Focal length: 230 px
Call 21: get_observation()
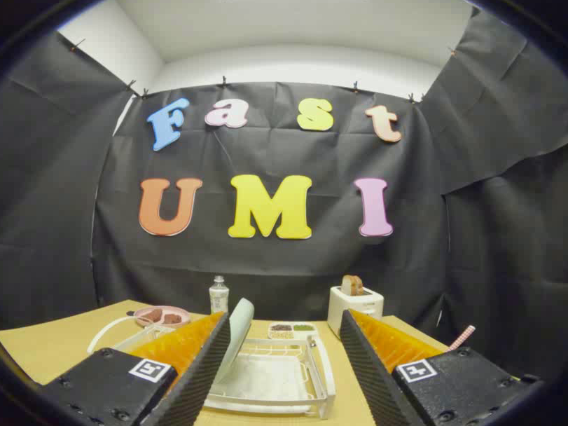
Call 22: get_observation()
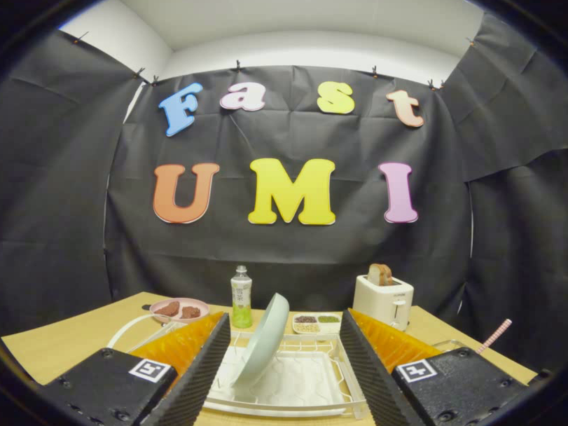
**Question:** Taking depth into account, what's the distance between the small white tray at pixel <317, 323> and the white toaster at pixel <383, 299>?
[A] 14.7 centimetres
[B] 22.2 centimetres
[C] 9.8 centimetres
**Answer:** B

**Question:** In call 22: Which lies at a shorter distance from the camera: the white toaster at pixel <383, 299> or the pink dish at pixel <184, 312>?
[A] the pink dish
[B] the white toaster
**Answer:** B

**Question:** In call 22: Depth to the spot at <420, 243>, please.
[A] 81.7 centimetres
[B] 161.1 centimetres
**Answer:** A

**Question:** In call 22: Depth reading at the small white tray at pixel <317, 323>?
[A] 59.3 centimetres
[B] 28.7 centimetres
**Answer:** A

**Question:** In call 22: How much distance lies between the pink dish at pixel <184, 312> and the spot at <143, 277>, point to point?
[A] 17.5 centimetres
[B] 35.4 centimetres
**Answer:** B

